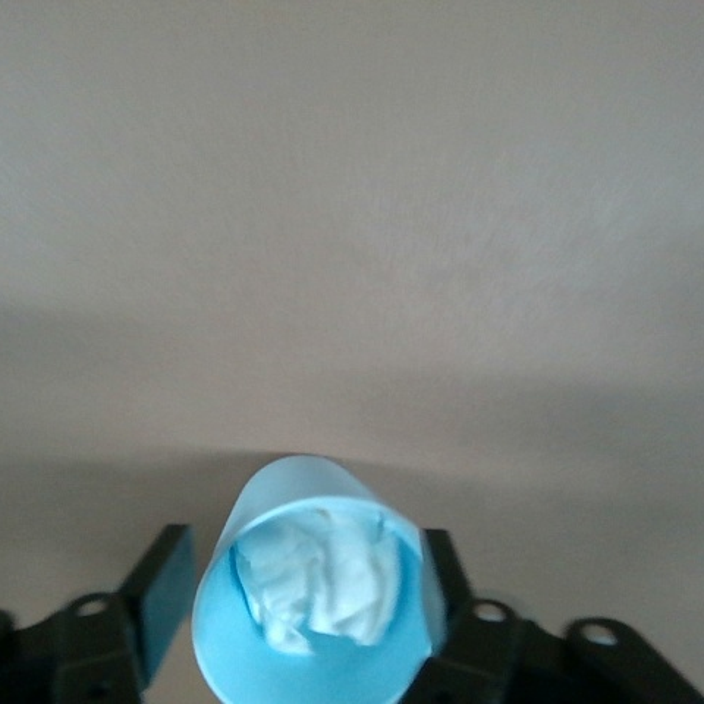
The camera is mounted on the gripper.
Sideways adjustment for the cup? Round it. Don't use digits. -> two centimetres left
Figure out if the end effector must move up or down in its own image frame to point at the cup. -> down
